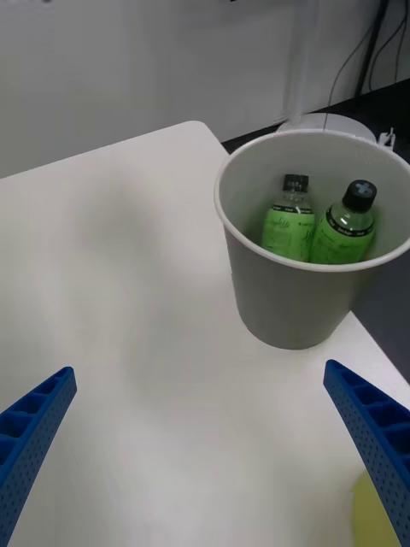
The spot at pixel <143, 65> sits 1.477 metres from the camera.
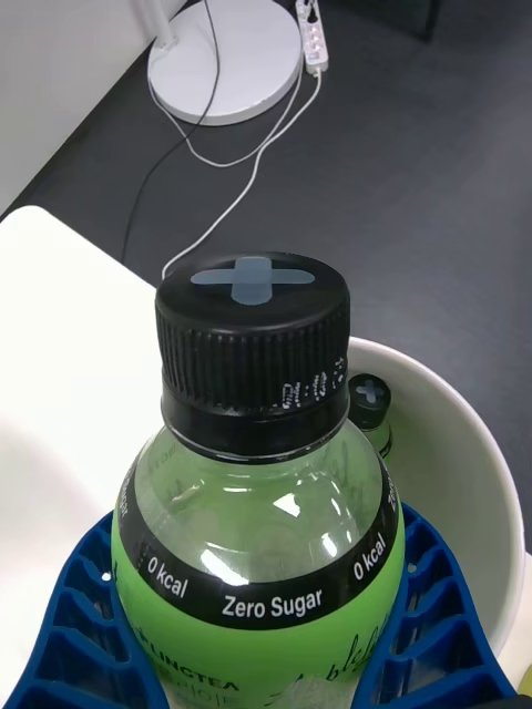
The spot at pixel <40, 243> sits 0.593 metres from the camera.
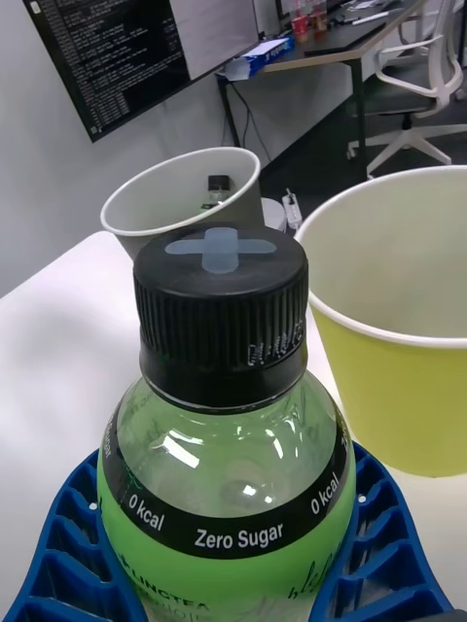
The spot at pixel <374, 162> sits 2.182 metres from the camera.
